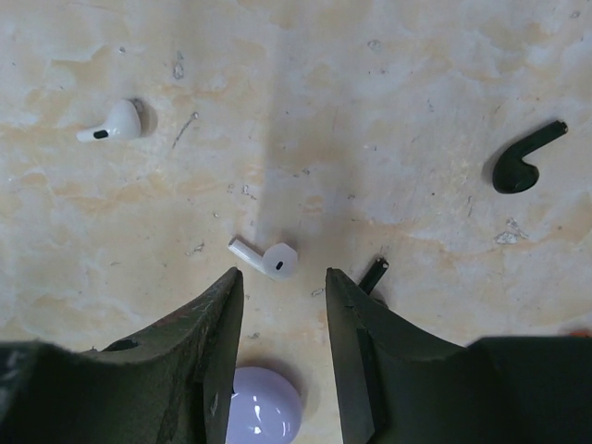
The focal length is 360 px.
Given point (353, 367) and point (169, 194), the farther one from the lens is point (169, 194).
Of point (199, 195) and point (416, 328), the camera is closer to point (416, 328).
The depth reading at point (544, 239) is 0.150 m.
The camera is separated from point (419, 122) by 0.142 m.
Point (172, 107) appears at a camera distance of 0.154 m.
